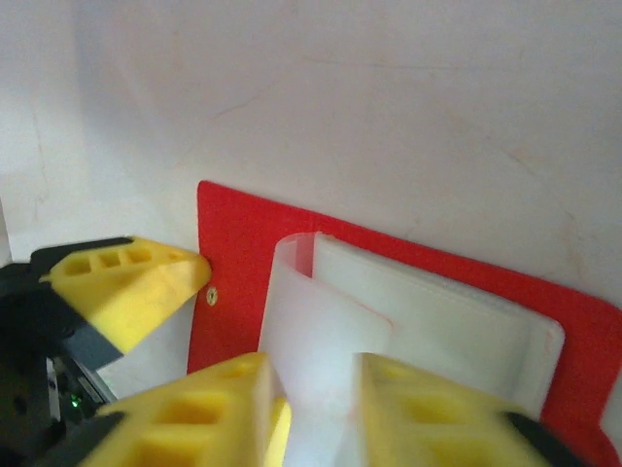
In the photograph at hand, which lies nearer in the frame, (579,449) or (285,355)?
(579,449)

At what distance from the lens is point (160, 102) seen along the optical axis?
0.610ft

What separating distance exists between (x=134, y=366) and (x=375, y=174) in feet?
0.830

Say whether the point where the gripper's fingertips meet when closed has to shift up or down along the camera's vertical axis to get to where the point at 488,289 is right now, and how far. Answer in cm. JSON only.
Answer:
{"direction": "up", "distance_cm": 1.9}

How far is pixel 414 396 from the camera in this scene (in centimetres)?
7.1

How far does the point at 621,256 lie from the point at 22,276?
19.0cm

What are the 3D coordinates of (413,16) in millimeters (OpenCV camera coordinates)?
(27, -56, 97)

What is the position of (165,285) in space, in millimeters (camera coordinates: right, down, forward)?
(-63, 23, 168)

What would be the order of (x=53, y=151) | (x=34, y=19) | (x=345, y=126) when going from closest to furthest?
(x=345, y=126)
(x=34, y=19)
(x=53, y=151)

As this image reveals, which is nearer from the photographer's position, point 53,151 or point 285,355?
point 285,355

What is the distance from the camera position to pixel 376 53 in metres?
0.106

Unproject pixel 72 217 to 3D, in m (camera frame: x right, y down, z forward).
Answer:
(-0.194, -0.013, 0.310)

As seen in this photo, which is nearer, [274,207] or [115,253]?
[274,207]

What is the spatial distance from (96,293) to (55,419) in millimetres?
54

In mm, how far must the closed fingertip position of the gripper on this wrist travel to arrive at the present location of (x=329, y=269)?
44

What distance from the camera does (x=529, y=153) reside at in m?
0.086

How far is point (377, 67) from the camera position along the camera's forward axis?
10.7 centimetres

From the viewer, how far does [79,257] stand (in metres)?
0.160

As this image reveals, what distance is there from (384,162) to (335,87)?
2.9 cm

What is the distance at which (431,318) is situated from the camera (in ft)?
0.364

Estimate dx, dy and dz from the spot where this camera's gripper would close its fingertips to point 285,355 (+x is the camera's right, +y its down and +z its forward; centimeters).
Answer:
(-1.1, 1.7, 6.3)

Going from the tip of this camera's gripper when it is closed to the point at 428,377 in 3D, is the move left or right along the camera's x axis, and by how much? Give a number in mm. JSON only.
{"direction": "right", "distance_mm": 23}

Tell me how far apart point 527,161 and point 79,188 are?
300 millimetres

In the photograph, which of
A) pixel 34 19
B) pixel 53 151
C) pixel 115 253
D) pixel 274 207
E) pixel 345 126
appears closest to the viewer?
pixel 345 126

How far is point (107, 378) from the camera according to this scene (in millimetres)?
335

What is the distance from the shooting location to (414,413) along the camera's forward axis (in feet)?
0.238

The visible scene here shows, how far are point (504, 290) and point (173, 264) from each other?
0.129m
